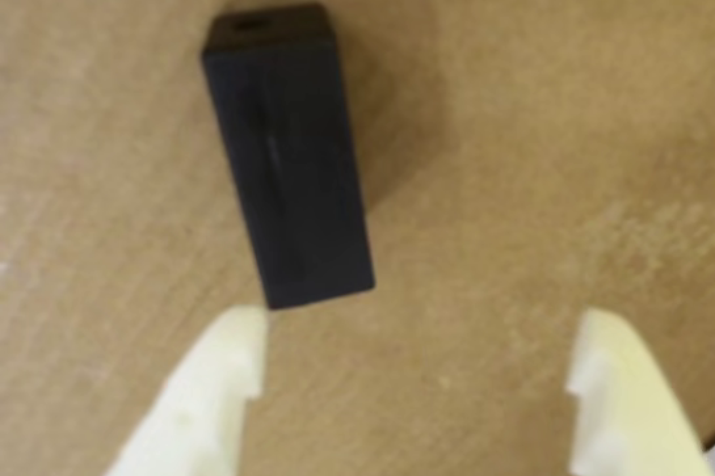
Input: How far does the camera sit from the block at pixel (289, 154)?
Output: Approximately 14.7 cm
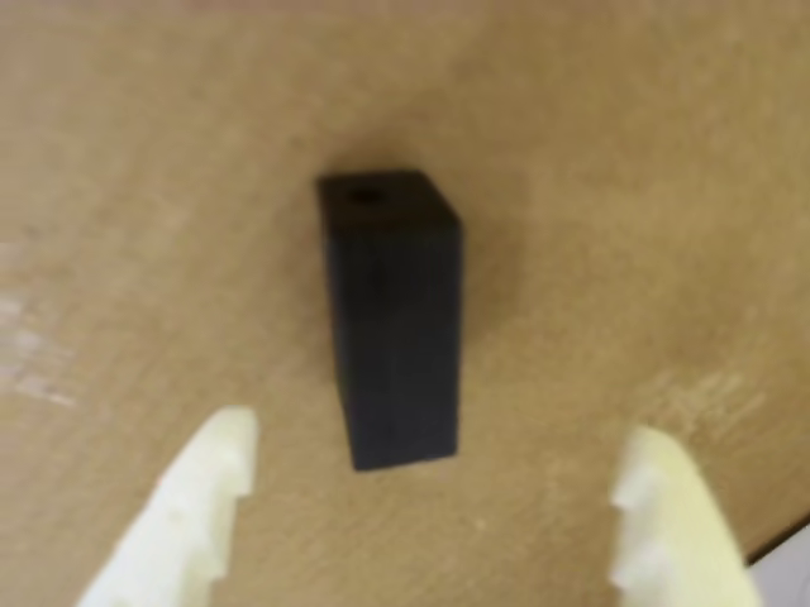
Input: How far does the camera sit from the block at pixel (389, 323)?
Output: Approximately 14.4 cm
